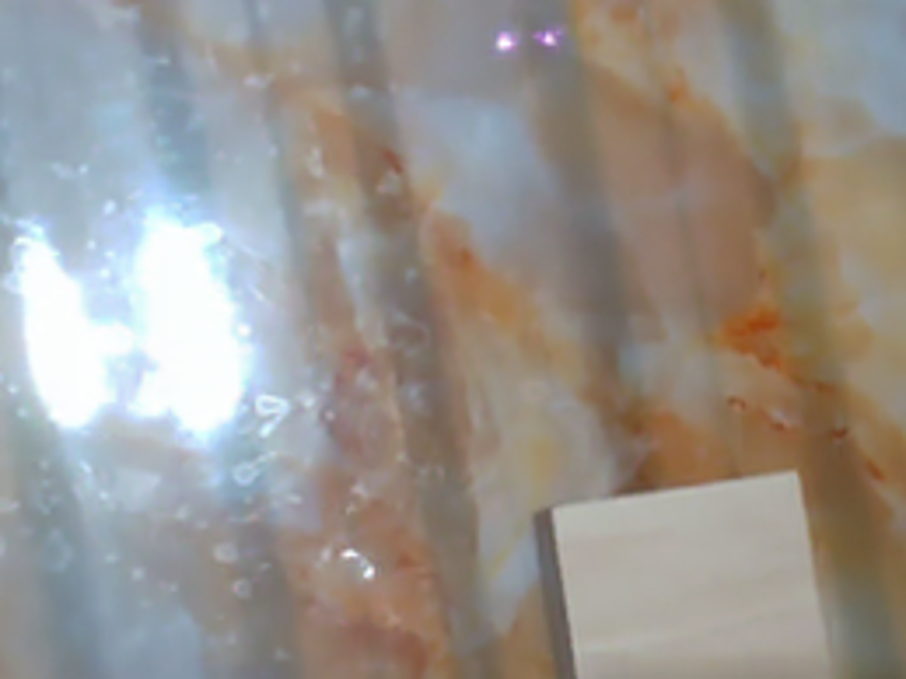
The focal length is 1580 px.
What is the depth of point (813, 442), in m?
0.367
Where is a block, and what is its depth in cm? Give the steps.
Position in the image: (680, 568)
Endpoints: (554, 629), (817, 590)
Span in pixels = sqrt((817 - 554)^2 + (629 - 590)^2) = 266 px
Actual span ≈ 5.3 cm
Distance = focal length * actual span / span in pixels = 1580 * 5.3 / 266 = 31.5 cm
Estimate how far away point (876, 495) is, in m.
0.367
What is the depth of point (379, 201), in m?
0.368
